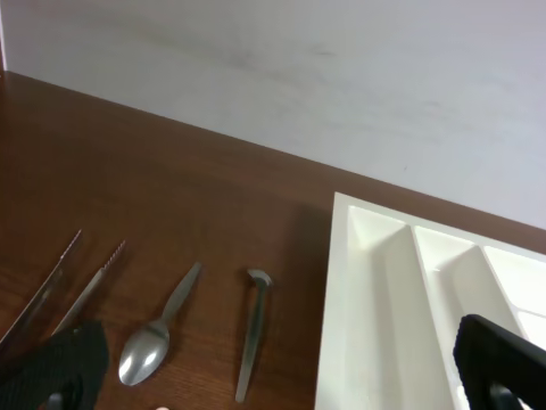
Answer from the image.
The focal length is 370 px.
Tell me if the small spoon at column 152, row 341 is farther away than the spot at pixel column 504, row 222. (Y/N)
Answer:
N
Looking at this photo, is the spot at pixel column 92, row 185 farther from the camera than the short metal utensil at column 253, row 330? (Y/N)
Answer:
Y
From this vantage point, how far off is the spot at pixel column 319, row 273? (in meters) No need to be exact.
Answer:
roughly 0.38 m
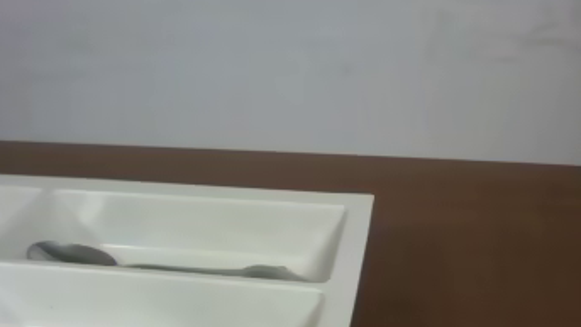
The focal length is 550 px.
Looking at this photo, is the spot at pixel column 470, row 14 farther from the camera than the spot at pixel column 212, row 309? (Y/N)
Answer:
Y
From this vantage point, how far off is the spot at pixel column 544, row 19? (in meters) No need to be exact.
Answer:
roughly 0.53 m
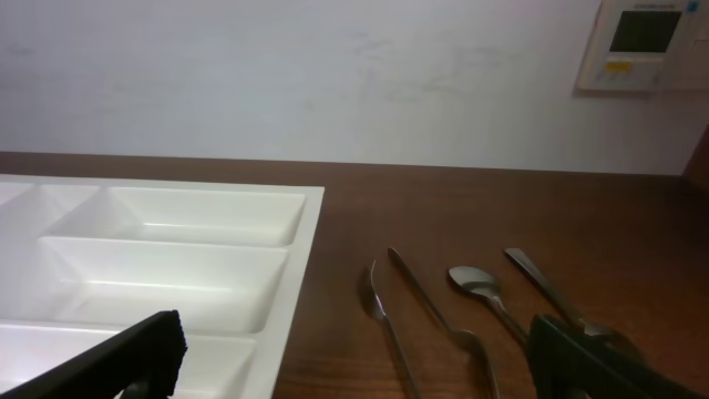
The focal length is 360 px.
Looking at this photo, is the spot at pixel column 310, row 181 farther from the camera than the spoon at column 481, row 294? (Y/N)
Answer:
Y
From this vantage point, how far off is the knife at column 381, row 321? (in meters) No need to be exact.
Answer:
roughly 0.32 m
